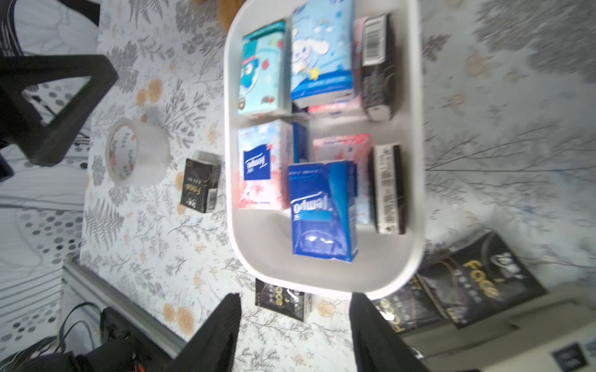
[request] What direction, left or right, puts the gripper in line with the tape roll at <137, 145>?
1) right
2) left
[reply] 2) left
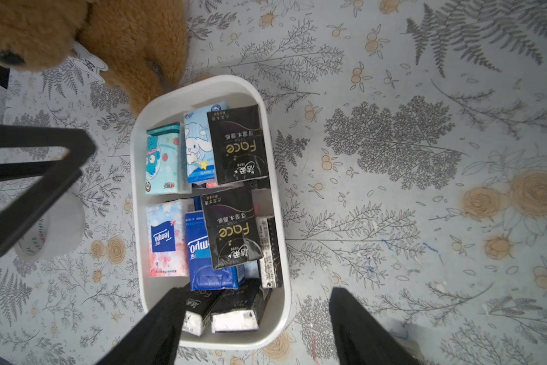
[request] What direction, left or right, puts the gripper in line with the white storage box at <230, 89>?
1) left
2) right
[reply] 1) left
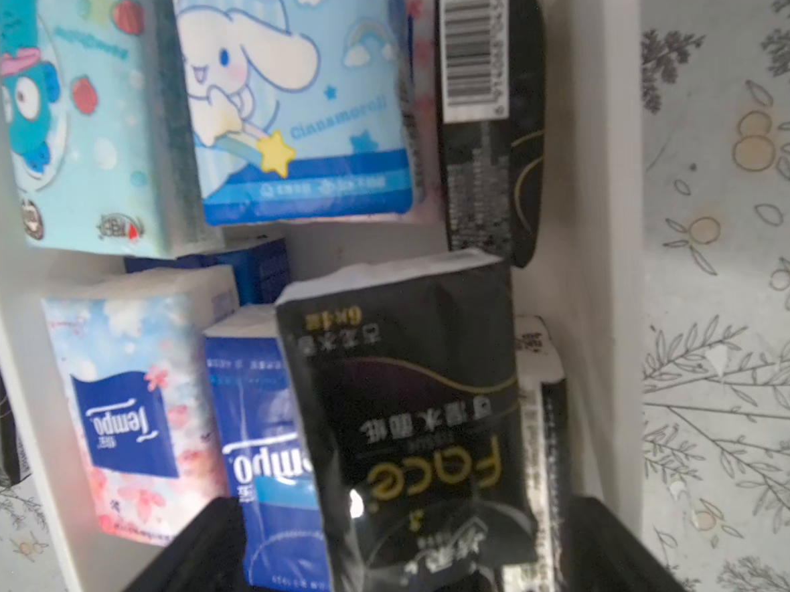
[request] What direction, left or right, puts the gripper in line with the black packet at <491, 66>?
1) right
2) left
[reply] 1) right
